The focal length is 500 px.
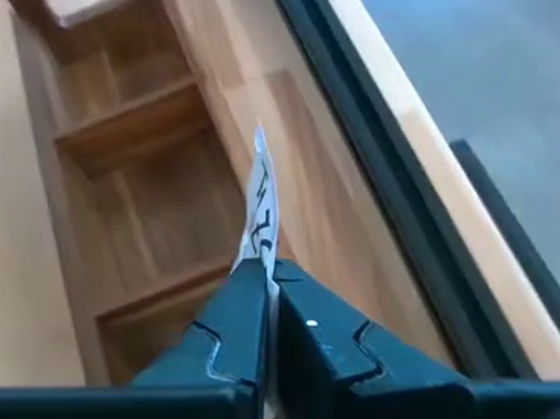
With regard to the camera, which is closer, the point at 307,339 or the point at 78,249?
the point at 307,339

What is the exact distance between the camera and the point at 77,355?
205 millimetres

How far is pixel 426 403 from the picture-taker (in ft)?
0.150

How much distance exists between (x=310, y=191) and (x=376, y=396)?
175mm

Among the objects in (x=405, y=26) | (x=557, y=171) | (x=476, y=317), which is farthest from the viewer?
(x=405, y=26)

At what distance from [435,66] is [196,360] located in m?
1.297

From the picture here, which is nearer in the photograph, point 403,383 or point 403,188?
point 403,383

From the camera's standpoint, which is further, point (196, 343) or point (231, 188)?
point (231, 188)

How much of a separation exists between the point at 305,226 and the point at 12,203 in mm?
147

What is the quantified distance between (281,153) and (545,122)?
3.658 feet

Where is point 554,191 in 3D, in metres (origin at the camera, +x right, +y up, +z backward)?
(0.573, 0.039, -1.107)

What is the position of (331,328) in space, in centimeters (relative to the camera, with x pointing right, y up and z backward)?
(0.7, -1.7, -7.4)

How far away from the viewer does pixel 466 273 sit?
195 mm

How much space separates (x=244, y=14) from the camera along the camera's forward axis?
0.905 ft

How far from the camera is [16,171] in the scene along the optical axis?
24.4cm

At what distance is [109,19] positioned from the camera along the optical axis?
0.241 meters

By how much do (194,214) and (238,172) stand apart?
0.090 feet

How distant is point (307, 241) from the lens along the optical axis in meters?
0.220

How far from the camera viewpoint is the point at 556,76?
1.216m

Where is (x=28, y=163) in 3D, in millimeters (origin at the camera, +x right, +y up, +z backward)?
(-132, 24, -246)

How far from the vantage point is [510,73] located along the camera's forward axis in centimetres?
122.5

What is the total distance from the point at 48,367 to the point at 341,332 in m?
0.178

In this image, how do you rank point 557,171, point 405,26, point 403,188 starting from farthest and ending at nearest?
point 405,26
point 557,171
point 403,188
